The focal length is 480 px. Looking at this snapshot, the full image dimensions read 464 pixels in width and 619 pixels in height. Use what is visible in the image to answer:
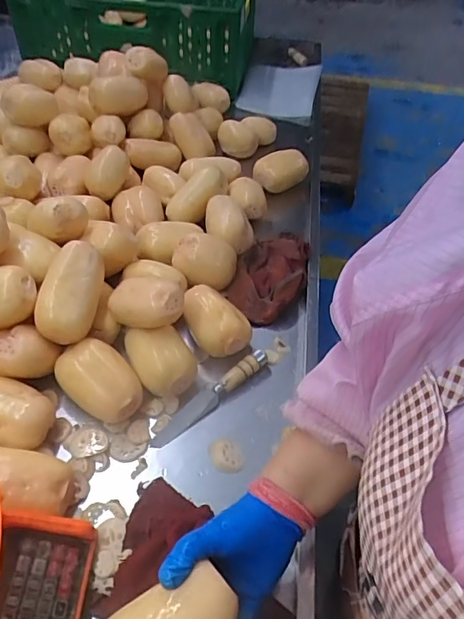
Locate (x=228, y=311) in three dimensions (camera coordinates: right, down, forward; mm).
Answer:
(-5, 2, 705)

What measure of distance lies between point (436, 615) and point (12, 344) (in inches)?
21.77

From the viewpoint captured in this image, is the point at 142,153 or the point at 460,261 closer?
the point at 460,261

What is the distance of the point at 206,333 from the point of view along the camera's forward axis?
2.296ft

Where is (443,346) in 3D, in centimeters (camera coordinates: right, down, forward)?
(12.7, 2.2, 29.1)

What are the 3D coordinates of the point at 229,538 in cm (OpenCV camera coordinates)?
(-0.2, 19.8, 41.8)

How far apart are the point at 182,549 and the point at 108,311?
37.6 centimetres

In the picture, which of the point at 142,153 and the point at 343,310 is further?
the point at 142,153

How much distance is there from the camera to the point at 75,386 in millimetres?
642

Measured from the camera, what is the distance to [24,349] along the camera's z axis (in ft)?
2.044

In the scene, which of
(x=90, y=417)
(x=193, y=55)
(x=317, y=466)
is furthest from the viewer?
(x=193, y=55)

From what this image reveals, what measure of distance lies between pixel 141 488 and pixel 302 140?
840 millimetres

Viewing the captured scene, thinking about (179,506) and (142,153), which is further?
(142,153)

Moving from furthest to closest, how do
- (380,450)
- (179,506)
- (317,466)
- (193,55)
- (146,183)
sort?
1. (193,55)
2. (146,183)
3. (179,506)
4. (317,466)
5. (380,450)

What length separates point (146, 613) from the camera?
39.1 centimetres

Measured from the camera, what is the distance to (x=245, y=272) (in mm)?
809

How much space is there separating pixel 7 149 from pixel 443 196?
0.884m

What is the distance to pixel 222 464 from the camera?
0.620 metres

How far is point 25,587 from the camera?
474 mm

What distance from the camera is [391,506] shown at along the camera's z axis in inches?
11.49

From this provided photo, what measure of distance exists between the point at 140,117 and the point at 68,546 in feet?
2.505

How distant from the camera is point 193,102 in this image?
3.527 ft

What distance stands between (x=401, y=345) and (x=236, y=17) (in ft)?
3.360
